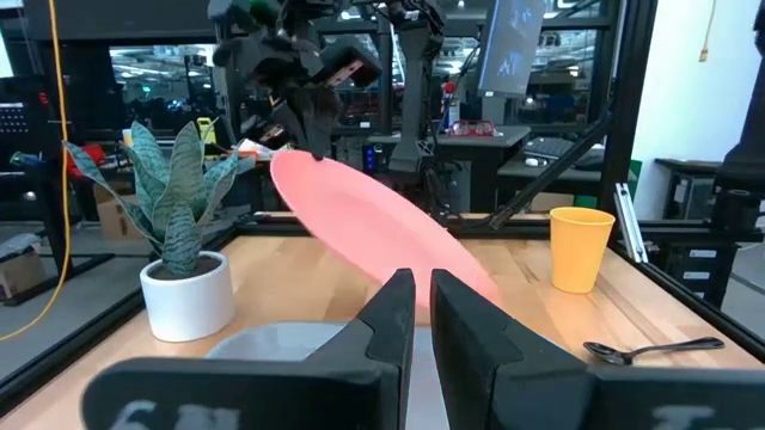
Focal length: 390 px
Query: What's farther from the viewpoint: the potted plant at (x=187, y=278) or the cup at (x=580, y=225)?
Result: the cup
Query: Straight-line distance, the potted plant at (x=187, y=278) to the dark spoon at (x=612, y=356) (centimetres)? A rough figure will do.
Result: 46 centimetres
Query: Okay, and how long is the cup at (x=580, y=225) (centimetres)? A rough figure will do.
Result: 13 centimetres
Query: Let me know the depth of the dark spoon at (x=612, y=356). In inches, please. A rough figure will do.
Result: 16 inches
